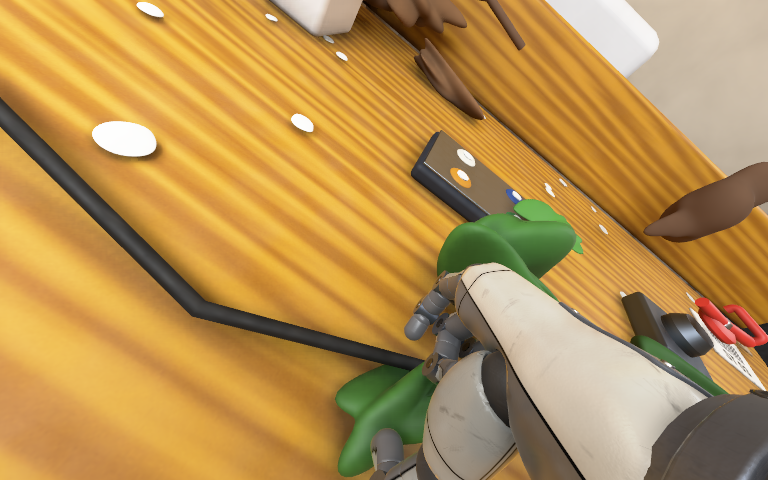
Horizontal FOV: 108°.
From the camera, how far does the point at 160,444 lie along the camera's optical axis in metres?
0.124

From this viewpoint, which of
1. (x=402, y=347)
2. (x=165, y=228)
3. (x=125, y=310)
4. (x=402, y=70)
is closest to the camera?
(x=125, y=310)

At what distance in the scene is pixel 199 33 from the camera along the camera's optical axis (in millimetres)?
304

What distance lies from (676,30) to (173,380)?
169.3 centimetres

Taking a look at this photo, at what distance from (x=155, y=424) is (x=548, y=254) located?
0.275 metres

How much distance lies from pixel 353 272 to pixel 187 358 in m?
0.121

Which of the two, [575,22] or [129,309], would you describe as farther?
[575,22]

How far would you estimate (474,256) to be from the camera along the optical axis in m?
0.198

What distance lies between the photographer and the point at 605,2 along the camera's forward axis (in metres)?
0.825

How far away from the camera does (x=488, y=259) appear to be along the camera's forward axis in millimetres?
195

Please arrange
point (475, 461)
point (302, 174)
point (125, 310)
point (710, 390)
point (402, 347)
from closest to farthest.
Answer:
point (475, 461) < point (125, 310) < point (402, 347) < point (302, 174) < point (710, 390)

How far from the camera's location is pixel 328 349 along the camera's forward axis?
171mm

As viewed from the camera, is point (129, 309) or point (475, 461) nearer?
point (475, 461)

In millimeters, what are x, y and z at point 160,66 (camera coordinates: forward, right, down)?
(248, -197, -153)

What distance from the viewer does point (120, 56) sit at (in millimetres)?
231

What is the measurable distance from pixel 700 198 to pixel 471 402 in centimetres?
79.4

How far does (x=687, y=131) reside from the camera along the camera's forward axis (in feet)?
3.900

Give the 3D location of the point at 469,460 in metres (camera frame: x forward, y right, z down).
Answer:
(0.087, 0.026, 0.068)

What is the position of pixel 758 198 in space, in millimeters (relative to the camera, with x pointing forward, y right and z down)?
(531, 706, -78)

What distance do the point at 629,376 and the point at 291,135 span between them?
0.998 ft

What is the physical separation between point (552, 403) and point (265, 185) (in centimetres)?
23.4

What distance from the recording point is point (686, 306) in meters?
0.740

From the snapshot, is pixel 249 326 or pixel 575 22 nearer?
pixel 249 326
